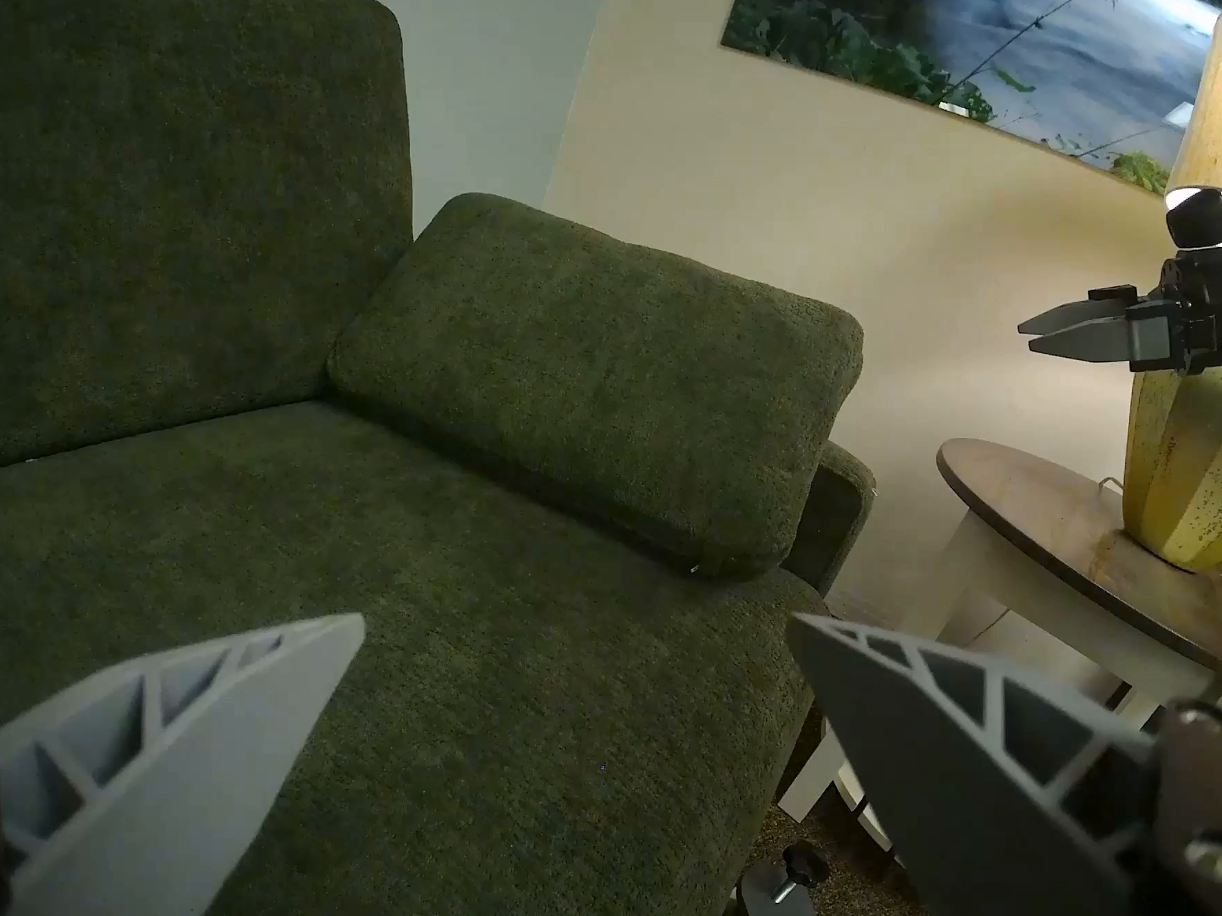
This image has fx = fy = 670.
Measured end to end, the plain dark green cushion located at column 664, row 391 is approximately 46 cm.
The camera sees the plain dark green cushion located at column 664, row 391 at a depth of 56 cm.
